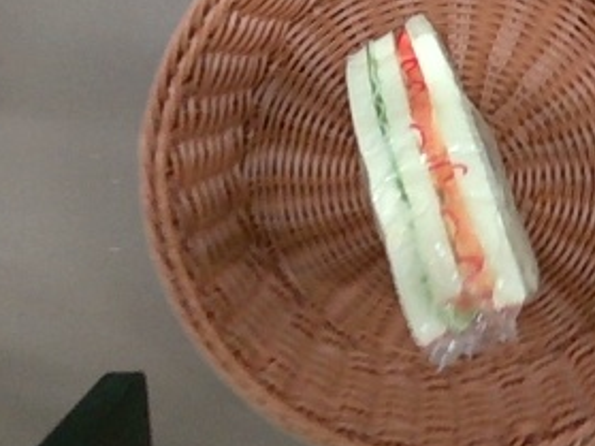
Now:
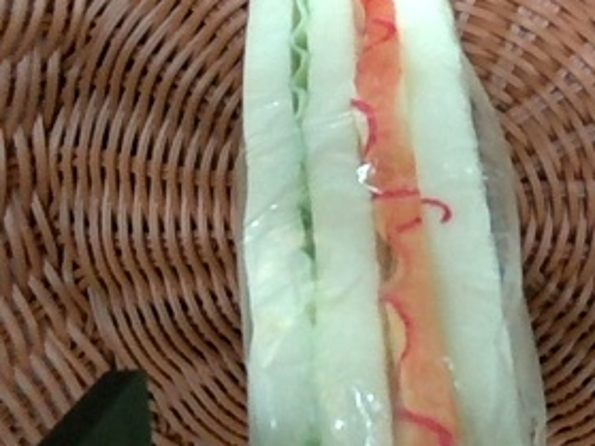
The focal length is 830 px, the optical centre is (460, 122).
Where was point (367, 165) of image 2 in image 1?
[424, 154]
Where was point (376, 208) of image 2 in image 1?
[432, 173]
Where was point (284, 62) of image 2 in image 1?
[372, 111]
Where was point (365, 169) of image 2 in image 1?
[424, 156]
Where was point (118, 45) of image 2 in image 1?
[273, 115]
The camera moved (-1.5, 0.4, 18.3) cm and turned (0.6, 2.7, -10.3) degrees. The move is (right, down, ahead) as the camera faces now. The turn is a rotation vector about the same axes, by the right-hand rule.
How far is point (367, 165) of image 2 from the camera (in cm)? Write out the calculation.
Same point in image 1: (424, 154)
Lens distortion: small
Corrected for the turn = (424, 154) rotated by (-0.6, -2.7, 10.3) degrees = (379, 152)
Disparity in y = 152 − 165 = -13 px
Pixels from centre = 152 − 122 = 30 px
Depth = (focal length × move down − pixels from centre × move ahead) / disparity = (830 × 0.4 − 30 × 18.3) / (-13) = (332 − 549) / (-13) = -217 / (-13) = 16.7 cm
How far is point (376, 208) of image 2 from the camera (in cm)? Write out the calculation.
Same point in image 1: (432, 173)
Lens distortion: small
Corrected for the turn = (432, 173) rotated by (-0.6, -2.7, 10.3) degrees = (383, 172)
Disparity in y = 172 − 208 = -36 px
Pixels from centre = 172 − 122 = 50 px
Depth = (focal length × move down − pixels from centre × move ahead) / disparity = (830 × 0.4 − 50 × 18.3) / (-36) = (332 − 915) / (-36) = -583 / (-36) = 16.2 cm
